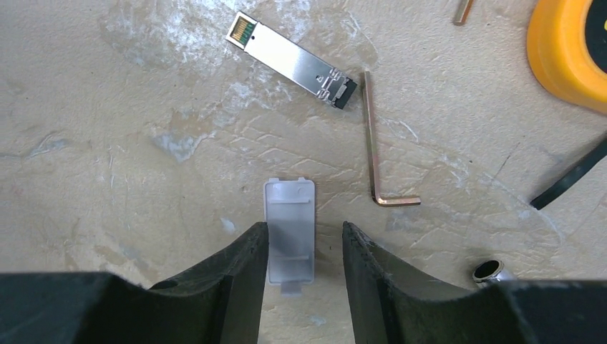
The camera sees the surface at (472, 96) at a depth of 13 cm.
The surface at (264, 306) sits 17 cm from the camera.
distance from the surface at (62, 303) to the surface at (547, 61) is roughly 15 cm
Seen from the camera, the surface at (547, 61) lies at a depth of 11 cm.
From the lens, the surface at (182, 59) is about 14 cm away.
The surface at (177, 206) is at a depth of 16 cm.
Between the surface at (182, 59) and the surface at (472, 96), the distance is 13 cm.
